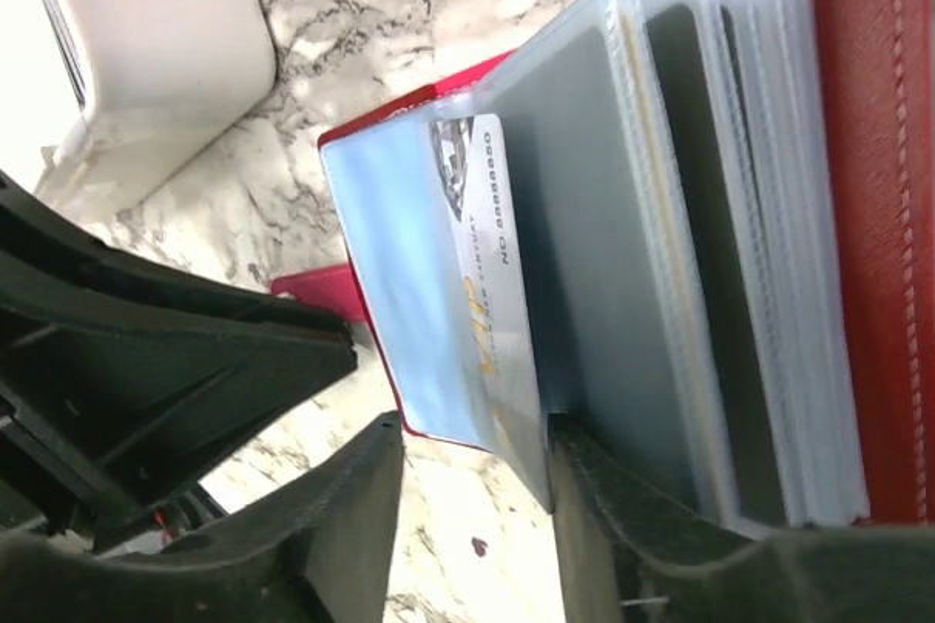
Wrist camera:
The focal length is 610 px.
How far apart are the jaw tips and the red card holder @ (x=872, y=16)?
A: 20 cm B: 11 cm
B
